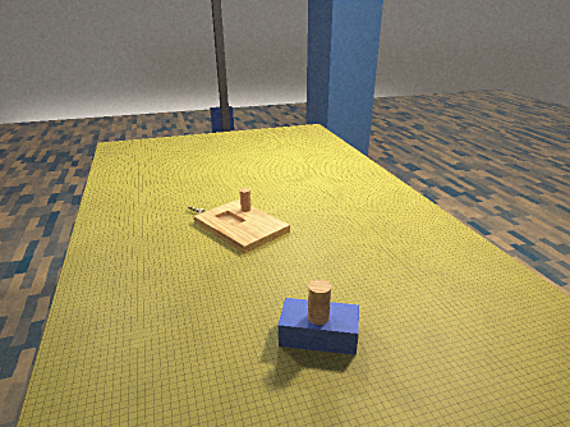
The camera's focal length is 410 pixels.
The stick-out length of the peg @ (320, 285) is 4.9 centimeters.
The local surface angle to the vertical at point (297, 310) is 90°.
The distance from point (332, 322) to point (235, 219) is 36.8 centimeters.
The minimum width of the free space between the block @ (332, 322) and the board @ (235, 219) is 18.0 centimeters.
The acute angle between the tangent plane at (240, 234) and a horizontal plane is 1°.
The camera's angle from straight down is 63°.
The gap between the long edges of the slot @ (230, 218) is 3.4 centimeters.
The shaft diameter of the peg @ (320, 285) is 2.7 centimeters.
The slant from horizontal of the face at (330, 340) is 90°.
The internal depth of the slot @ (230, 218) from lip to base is 0.9 centimeters.
